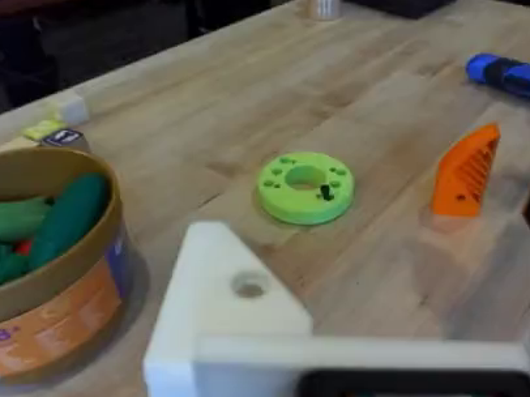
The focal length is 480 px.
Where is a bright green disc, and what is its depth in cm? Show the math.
Location: (306, 180)
Edge pixels: (257, 188), (353, 188)
Size in pixels = 353 - 257 = 96 px
Real size ≈ 8.8 cm
Depth = focal length · real size / size in pixels = 480 · 8.8 / 96 = 44.0 cm
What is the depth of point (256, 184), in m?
0.473
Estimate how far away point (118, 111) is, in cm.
59.1
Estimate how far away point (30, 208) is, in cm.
34.0
